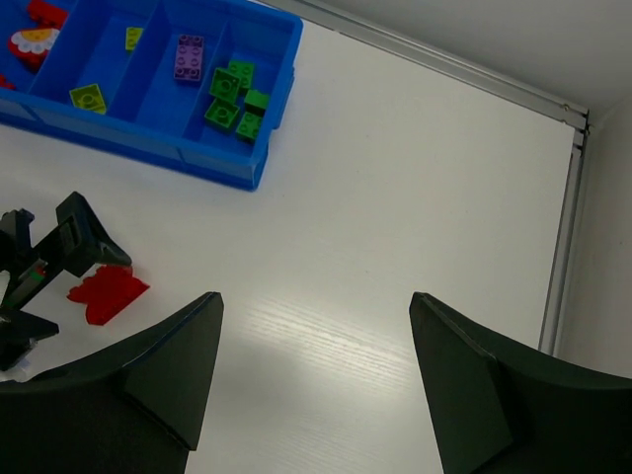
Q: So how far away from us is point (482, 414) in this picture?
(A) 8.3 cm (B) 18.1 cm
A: A
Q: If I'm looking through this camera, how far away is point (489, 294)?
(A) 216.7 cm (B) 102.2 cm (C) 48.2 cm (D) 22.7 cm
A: C
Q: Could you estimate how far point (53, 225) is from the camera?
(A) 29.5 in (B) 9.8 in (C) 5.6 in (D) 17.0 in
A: D
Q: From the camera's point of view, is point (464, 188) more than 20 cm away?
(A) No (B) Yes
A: B
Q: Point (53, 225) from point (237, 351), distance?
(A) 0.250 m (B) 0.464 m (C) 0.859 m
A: A
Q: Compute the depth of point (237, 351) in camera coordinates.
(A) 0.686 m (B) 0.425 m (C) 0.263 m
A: B
